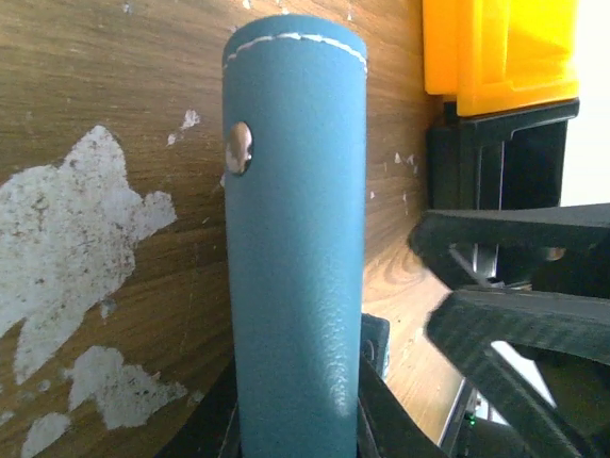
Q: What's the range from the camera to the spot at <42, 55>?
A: Close to 6.4 cm.
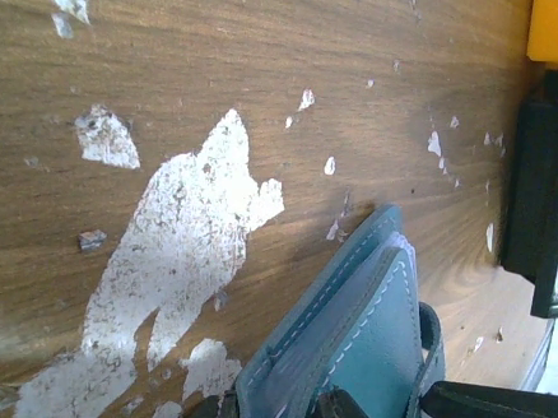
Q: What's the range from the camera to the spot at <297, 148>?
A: Close to 10.2 cm.
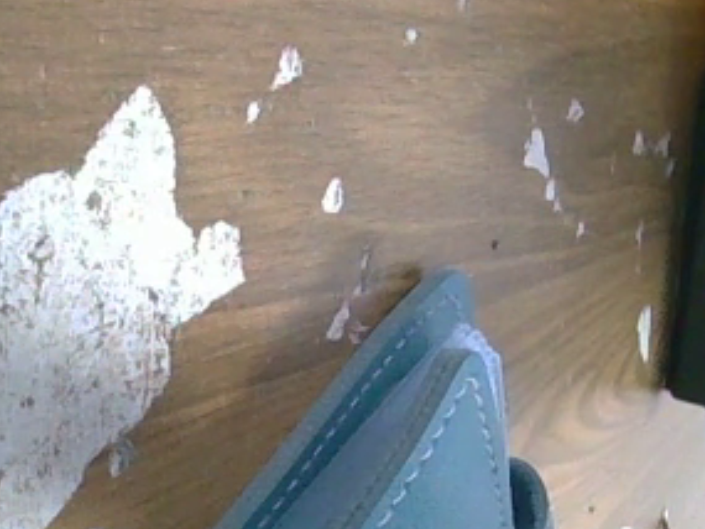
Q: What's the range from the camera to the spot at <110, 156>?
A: Close to 8.1 cm.
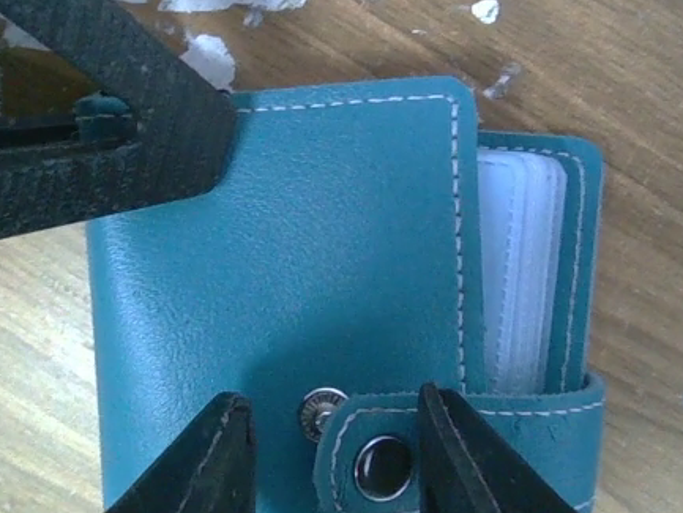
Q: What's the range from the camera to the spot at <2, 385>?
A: Close to 12.5 cm.
